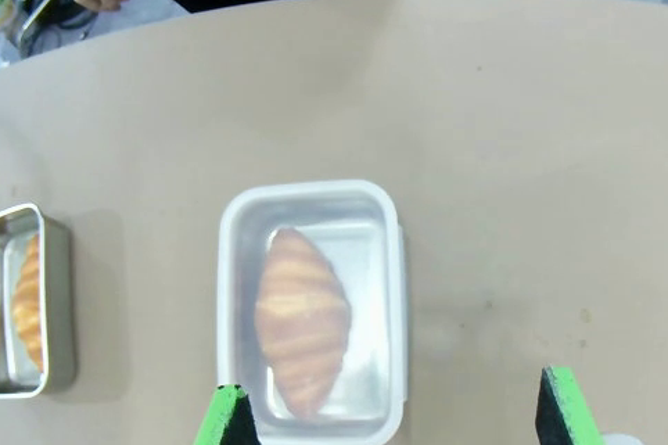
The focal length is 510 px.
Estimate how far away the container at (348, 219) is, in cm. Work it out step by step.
Physical span ≈ 13.5 cm
Opposite edges: (218, 316), (405, 316)
Apparent span = 405 − 218 = 187 px
Depth = focal length × physical span / apparent span = 510 × 13.5 / 187 = 36.8 cm
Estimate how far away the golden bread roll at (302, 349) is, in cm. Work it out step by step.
Physical span ≈ 13.9 cm
Opposite edges: (302, 236), (302, 417)
Apparent span = 417 − 236 = 181 px
Depth = focal length × physical span / apparent span = 510 × 13.9 / 181 = 39.2 cm
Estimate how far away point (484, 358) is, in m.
0.384
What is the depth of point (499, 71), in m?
0.413
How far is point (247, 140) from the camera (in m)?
0.433
